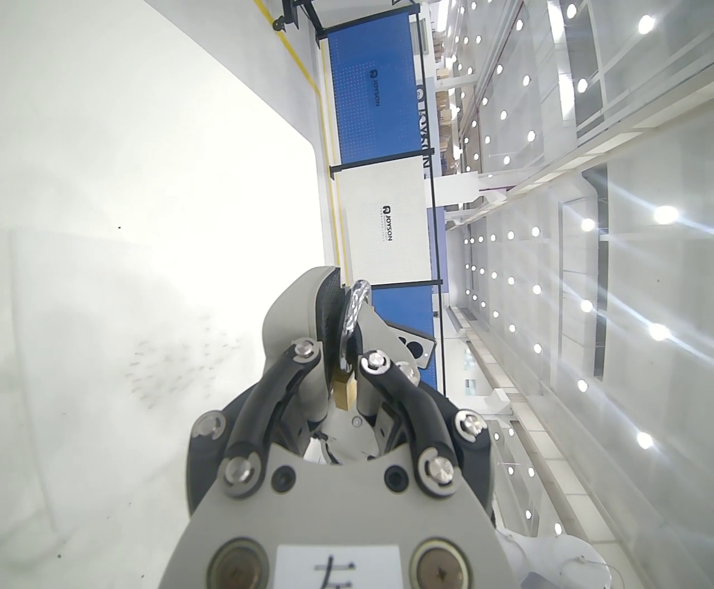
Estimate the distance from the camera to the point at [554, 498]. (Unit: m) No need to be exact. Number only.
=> 4.0
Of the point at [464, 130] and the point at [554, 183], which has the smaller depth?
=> point at [554, 183]
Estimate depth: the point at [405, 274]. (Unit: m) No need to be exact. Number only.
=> 3.1
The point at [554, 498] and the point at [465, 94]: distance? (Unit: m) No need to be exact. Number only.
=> 8.2
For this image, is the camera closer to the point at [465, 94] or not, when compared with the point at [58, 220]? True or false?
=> False.
